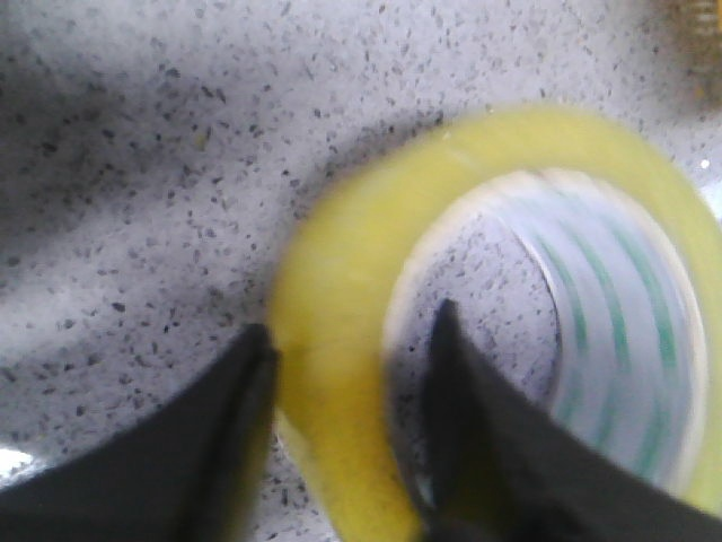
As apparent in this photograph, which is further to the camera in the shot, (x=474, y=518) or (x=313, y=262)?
(x=313, y=262)

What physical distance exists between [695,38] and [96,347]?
213 millimetres

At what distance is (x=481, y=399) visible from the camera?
0.093 m

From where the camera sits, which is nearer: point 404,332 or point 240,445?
point 240,445

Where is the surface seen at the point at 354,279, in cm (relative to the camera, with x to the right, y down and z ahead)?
(-0.1, 0.7, 11.3)

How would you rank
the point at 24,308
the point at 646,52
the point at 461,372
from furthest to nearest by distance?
the point at 646,52 → the point at 24,308 → the point at 461,372

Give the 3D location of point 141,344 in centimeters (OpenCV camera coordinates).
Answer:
(-5.3, 2.4, 13.3)

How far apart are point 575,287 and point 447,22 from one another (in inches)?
3.41

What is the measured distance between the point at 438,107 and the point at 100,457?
0.125 m

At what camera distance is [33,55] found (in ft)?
0.420

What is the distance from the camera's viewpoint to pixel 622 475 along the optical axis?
0.073 meters

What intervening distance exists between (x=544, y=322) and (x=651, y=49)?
101 mm

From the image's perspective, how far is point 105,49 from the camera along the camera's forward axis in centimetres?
13.3

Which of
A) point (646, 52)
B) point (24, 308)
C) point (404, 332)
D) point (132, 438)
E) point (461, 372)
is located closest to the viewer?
point (132, 438)

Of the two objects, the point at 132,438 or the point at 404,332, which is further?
the point at 404,332

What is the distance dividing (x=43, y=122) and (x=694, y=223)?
159mm

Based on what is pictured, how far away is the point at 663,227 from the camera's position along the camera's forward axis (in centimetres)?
13.6

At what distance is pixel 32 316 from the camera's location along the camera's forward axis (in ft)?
0.414

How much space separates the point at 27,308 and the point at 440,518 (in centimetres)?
10.0

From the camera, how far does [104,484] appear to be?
6.6 centimetres

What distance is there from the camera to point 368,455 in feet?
0.365

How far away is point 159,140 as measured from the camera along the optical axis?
0.136 meters

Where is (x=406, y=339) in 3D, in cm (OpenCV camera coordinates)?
(1.2, 2.6, 15.3)
